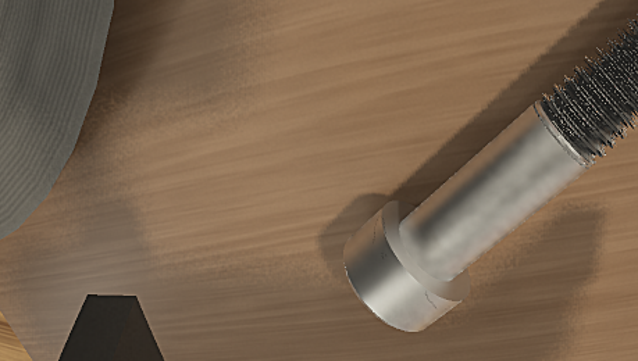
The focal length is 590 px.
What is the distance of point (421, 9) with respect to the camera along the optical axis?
0.441ft

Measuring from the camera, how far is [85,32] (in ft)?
0.447

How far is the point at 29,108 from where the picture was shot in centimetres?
15.6

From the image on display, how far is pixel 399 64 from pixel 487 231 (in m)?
0.046

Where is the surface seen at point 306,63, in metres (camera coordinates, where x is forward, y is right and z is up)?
(0.147, -0.003, 0.029)

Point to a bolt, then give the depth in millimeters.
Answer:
(565, 131), 118 millimeters

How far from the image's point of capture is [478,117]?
0.143 m

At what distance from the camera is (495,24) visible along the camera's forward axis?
0.432ft

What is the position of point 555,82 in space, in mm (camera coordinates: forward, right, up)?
(134, 57, 24)

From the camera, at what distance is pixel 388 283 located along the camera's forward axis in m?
0.135

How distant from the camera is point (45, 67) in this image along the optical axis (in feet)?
0.487

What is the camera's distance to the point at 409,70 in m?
0.142
